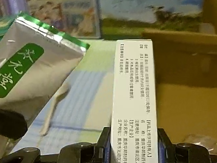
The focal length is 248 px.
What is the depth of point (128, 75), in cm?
14.0
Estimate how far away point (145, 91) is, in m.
0.13
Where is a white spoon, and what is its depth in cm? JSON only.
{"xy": [49, 114], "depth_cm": 47.2}
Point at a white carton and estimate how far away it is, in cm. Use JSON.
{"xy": [135, 110], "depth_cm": 12.7}
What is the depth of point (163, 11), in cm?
62.0
